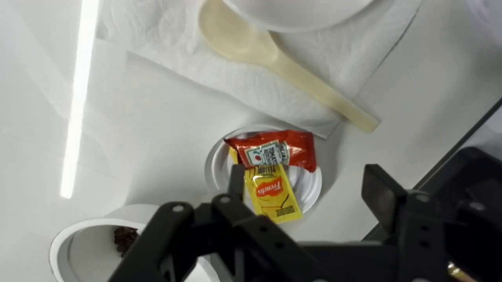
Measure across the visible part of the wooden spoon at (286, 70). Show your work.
Actual span ≈ 14.5 cm
Opposite edges: (199, 13), (374, 128)
Span in pixels = sqrt((374 - 199)^2 + (128 - 13)^2) = 209 px
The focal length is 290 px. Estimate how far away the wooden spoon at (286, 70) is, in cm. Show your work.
Distance = focal length * actual span / span in pixels = 290 * 14.5 / 209 = 20.1 cm
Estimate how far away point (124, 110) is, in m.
0.232
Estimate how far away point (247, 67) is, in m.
0.195
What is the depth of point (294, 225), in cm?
26.7
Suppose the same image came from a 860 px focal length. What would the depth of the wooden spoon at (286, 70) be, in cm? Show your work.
Distance = focal length * actual span / span in pixels = 860 * 14.5 / 209 = 59.7 cm
